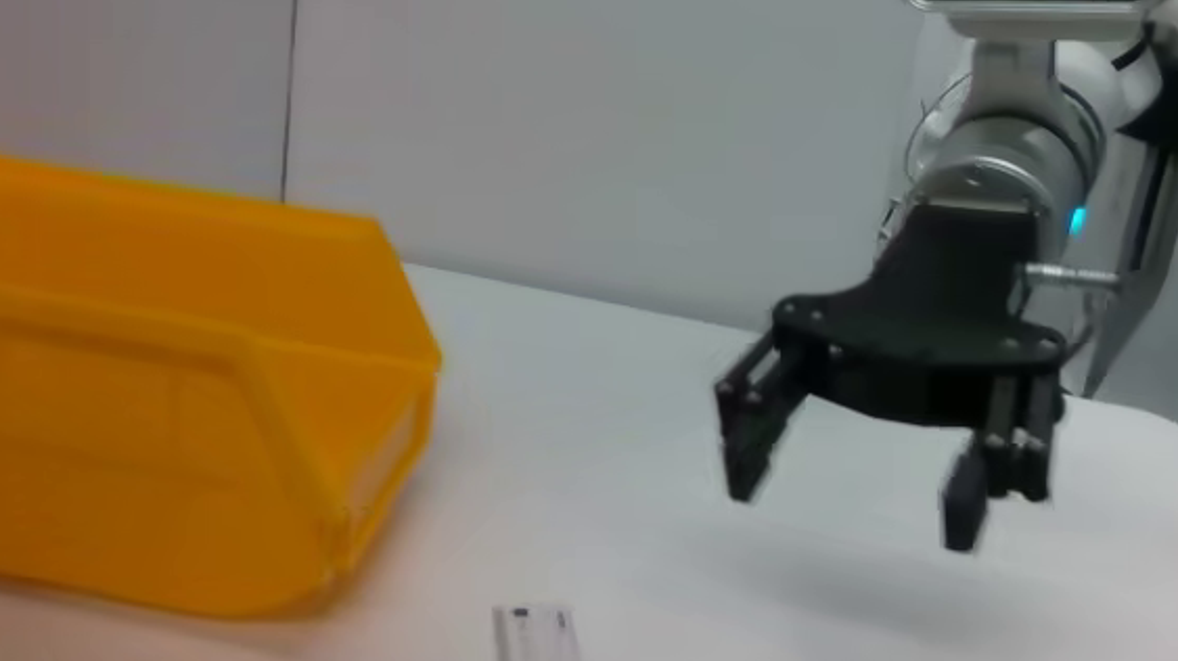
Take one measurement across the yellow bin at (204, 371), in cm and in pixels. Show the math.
True size ~ 16.9 cm
Edge pixels: (149, 603), (215, 198)
Apparent size = sqrt((215 - 149)**2 + (603 - 198)**2) = 410 px
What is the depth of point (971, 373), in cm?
40.8
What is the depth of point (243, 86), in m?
0.810
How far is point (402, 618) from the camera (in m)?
0.483
